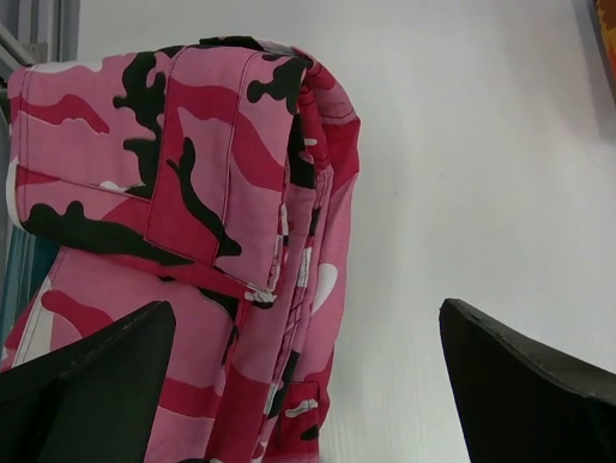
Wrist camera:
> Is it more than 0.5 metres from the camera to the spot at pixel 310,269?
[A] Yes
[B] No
B
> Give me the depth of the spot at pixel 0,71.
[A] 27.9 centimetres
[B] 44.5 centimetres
B
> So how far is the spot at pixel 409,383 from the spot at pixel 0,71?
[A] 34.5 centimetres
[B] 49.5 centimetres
B
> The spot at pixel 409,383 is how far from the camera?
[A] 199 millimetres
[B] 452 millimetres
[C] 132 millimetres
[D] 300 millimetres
B
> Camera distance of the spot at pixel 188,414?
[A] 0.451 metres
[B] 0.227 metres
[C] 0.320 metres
C
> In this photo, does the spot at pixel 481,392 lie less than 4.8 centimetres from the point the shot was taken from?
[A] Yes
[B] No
B
